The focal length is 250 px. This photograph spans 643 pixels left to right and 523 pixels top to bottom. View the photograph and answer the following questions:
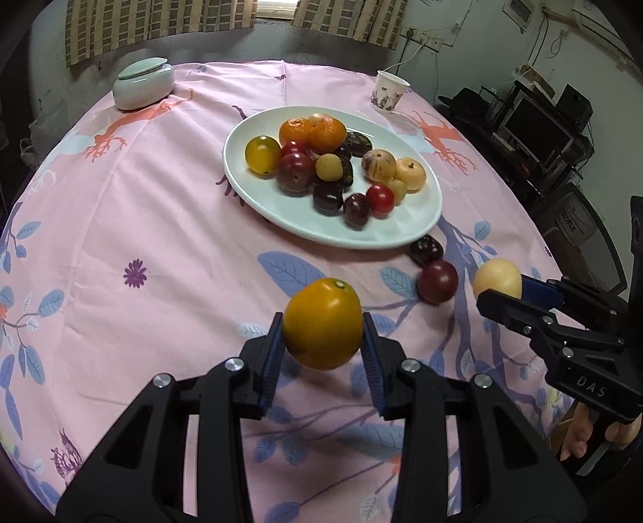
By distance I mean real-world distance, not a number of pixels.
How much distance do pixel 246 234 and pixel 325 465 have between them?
7.74 inches

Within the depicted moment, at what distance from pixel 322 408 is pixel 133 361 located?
0.14 metres

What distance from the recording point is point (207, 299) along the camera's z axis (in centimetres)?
17.2

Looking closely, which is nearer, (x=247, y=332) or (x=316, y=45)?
(x=247, y=332)

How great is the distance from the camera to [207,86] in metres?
0.38

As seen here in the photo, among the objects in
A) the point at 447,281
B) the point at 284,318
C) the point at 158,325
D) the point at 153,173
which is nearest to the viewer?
the point at 284,318

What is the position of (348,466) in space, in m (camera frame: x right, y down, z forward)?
(0.019, 0.144, 0.122)

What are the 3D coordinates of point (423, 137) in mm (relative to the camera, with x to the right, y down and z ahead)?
(197, -226, 408)

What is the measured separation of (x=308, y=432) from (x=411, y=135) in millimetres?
468

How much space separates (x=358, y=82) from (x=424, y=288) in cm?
58.8

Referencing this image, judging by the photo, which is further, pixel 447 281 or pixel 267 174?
pixel 267 174

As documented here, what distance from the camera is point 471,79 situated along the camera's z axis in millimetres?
974

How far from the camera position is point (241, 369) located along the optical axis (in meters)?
0.07

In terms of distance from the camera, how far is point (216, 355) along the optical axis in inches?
5.93

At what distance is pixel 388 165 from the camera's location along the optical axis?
262 millimetres

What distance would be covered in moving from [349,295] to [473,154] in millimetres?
505

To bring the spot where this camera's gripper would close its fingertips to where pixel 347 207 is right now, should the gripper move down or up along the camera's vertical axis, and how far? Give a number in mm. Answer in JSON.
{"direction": "up", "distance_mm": 78}

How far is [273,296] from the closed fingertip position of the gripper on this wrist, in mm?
68

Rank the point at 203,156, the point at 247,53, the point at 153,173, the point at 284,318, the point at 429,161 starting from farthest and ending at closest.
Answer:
1. the point at 247,53
2. the point at 429,161
3. the point at 203,156
4. the point at 153,173
5. the point at 284,318

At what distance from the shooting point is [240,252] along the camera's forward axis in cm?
20.2

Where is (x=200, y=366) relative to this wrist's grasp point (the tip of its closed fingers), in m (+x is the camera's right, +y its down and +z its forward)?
(-0.083, 0.042, 0.013)

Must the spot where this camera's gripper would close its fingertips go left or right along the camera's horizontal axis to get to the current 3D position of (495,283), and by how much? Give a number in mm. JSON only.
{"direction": "right", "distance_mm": 109}

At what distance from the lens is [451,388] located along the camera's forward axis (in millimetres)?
67

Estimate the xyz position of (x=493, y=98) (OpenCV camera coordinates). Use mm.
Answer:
(1010, -919, 958)

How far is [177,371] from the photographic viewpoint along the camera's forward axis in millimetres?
137

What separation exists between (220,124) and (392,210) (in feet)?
0.90

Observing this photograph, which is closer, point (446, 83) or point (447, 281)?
point (447, 281)
